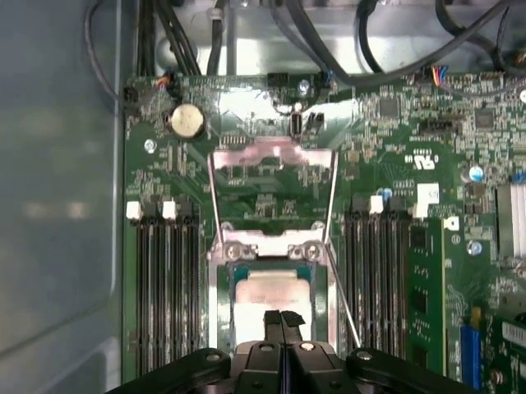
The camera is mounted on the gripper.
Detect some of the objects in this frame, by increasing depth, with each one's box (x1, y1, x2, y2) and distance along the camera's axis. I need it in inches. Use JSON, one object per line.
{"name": "black cable", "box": [285, 0, 513, 87], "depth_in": 6.0}
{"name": "black cable", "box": [83, 0, 140, 109], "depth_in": 6.4}
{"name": "green circuit board", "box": [123, 74, 526, 381], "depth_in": 7.1}
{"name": "blue connector", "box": [460, 326, 482, 390], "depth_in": 7.2}
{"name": "black cable", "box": [435, 0, 503, 71], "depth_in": 7.4}
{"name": "metal CPU socket bracket", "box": [207, 137, 344, 348], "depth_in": 7.5}
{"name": "black memory slot", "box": [379, 213, 391, 352], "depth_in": 7.5}
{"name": "black memory slot", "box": [370, 215, 382, 350], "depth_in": 7.5}
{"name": "blue connector", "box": [513, 171, 526, 183], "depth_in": 7.6}
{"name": "black memory slot", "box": [136, 224, 150, 376], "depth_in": 7.6}
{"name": "black memory slot", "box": [170, 225, 184, 360], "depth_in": 7.7}
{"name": "black memory slot", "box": [187, 220, 201, 352], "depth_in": 7.7}
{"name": "black cable", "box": [357, 0, 384, 73], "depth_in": 8.1}
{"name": "black cable", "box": [157, 0, 201, 76], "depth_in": 8.3}
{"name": "black cable", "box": [154, 0, 191, 76], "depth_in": 8.4}
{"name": "black cable", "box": [270, 0, 327, 71], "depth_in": 8.5}
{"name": "black cable", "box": [206, 0, 225, 76], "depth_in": 8.5}

